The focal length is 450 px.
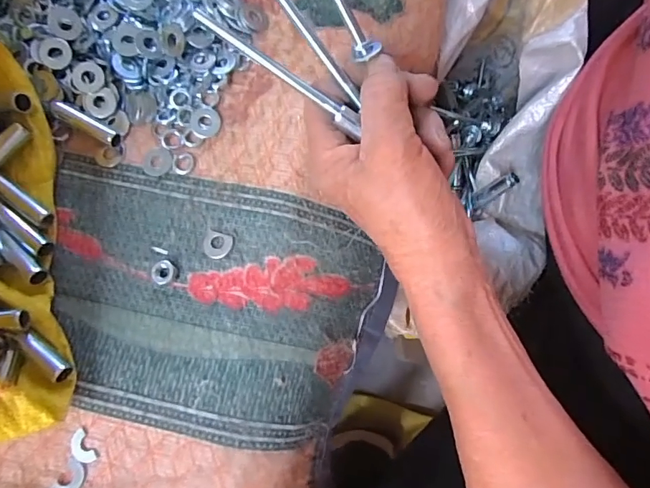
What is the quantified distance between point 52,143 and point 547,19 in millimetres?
378

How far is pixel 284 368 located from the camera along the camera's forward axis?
250 millimetres

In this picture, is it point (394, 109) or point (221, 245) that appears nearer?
point (394, 109)

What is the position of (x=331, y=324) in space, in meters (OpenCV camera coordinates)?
(0.004, 0.048, 0.269)

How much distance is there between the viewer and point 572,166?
314mm

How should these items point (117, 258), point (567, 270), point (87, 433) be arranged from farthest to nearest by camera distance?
point (567, 270)
point (117, 258)
point (87, 433)

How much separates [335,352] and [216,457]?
0.09 m

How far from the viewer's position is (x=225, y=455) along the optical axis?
0.23 m

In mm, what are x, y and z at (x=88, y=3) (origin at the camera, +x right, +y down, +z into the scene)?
(-150, -152, 286)

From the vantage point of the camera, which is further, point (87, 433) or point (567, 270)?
point (567, 270)

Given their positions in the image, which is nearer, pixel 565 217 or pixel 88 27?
pixel 88 27

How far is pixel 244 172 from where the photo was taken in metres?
0.27

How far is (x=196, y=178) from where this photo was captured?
274 mm

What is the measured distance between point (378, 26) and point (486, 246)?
0.614ft

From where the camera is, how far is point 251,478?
236 millimetres

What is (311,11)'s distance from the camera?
0.953ft

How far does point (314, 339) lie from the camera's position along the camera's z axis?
259 millimetres

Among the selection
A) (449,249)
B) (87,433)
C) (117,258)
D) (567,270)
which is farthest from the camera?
(567,270)

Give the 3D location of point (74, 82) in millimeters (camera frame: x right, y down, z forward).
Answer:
(-152, -97, 274)

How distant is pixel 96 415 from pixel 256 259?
11.9 centimetres

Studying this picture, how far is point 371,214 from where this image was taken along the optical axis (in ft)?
0.73

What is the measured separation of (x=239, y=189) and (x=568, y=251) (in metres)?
0.23
